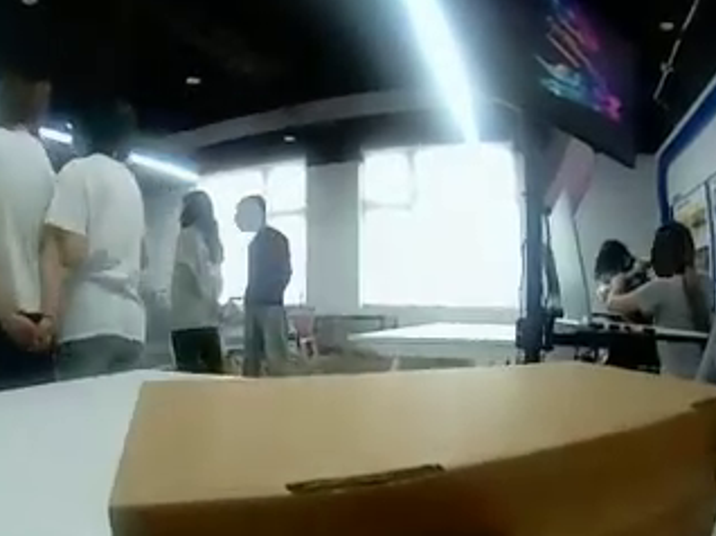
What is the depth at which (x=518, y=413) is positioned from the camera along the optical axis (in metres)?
0.163

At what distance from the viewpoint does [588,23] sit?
0.904 m

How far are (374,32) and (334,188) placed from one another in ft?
7.169

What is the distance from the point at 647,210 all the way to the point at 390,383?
4.880 metres

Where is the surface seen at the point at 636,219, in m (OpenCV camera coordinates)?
(2.756, -0.590, 4.146)

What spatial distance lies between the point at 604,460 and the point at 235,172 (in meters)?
5.763

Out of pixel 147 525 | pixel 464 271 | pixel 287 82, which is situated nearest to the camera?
pixel 147 525

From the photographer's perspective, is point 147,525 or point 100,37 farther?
point 100,37

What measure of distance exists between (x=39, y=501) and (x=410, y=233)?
474.3cm

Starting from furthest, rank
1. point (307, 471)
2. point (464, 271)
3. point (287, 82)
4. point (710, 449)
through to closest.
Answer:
1. point (464, 271)
2. point (287, 82)
3. point (710, 449)
4. point (307, 471)

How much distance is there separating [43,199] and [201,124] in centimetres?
370.9

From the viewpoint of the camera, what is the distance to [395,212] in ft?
16.274

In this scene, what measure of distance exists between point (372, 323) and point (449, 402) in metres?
4.614

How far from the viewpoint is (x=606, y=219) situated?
4.260 metres

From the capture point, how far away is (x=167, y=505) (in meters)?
0.078

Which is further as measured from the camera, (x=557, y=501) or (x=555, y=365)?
(x=555, y=365)

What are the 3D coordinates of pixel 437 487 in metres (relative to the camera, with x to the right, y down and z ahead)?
(0.020, 0.050, 0.102)

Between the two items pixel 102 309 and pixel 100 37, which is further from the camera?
pixel 100 37

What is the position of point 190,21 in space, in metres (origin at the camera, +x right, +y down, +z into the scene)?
(-1.018, -1.652, 2.663)

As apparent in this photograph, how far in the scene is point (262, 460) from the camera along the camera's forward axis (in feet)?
0.352

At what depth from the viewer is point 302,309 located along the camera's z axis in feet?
15.569

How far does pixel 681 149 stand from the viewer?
347.1cm

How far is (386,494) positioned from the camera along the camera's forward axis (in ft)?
0.316
